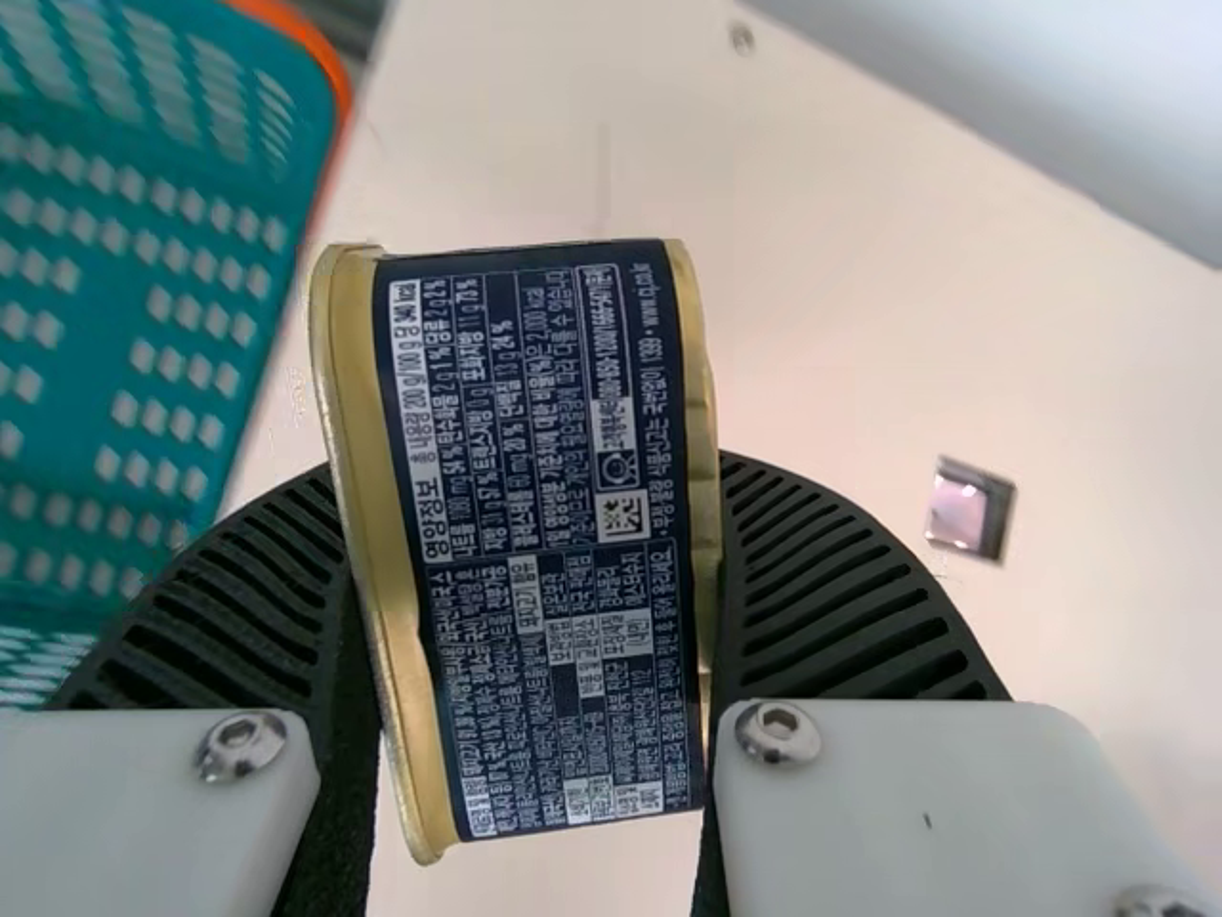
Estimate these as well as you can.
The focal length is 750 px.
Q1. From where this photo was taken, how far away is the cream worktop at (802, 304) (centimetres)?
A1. 41

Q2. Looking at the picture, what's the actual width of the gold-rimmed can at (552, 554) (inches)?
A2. 2

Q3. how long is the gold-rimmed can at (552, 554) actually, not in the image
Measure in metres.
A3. 0.08

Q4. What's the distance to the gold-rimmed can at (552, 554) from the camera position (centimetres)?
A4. 10

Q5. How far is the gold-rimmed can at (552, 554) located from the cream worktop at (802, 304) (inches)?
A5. 13

